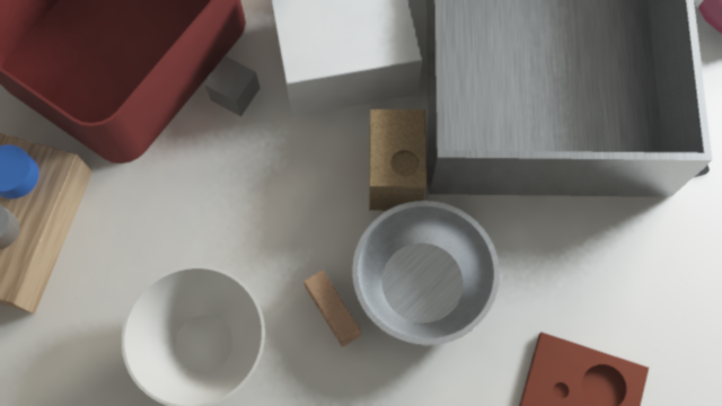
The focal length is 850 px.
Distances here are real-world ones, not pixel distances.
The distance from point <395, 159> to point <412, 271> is 10 cm.
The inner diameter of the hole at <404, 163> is 2 cm.
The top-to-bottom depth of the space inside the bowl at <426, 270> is 4 cm.
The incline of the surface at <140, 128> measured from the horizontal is 90°.
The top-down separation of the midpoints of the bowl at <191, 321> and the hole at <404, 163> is 21 cm.
